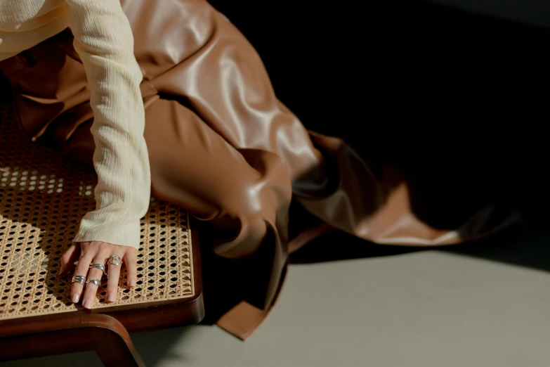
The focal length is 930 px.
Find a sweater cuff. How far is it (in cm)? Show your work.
Position in the image: (110, 233)
Endpoints: (78, 231), (140, 235)
Apparent size = sqrt((140 - 78)**2 + (235 - 231)**2) = 62 px
Physical size ~ 9.3 cm
Depth = focal length * physical size / apparent size = 930 * 9.3 / 62 = 139.5 cm
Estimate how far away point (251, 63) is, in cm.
169.0
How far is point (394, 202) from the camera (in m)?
1.804
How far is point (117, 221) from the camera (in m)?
1.406
